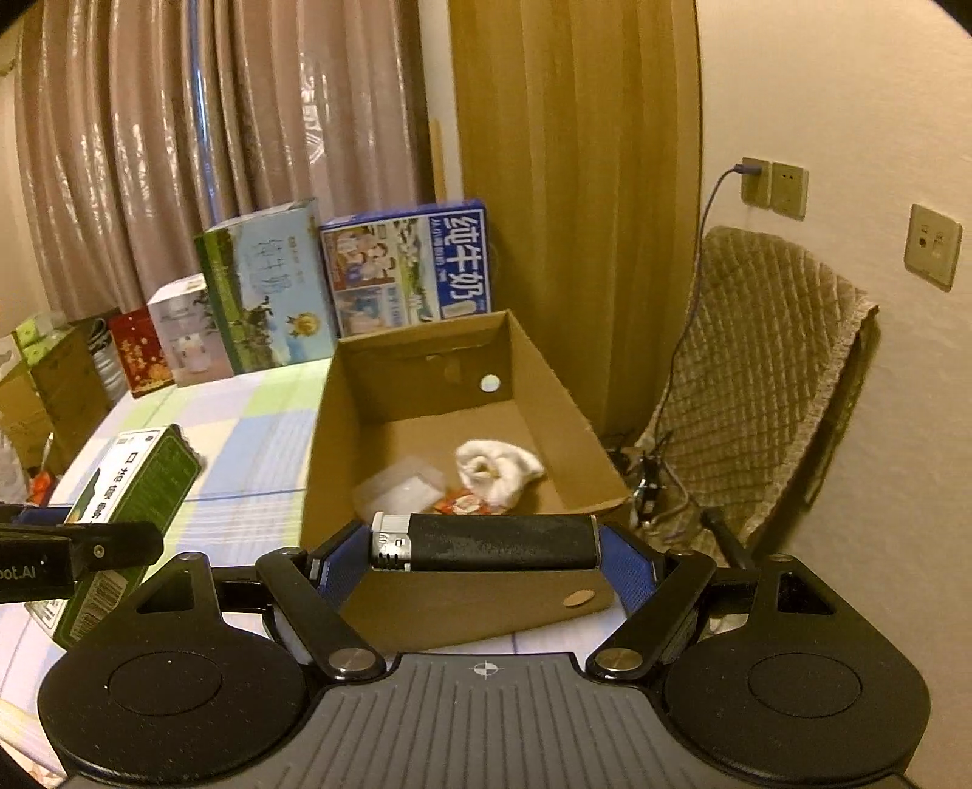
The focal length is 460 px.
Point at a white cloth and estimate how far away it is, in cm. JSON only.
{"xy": [494, 470], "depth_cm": 43.5}
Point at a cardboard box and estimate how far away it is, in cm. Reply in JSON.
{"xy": [180, 308], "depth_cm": 64.2}
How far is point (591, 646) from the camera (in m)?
0.313
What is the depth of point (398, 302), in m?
0.751
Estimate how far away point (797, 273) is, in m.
0.534
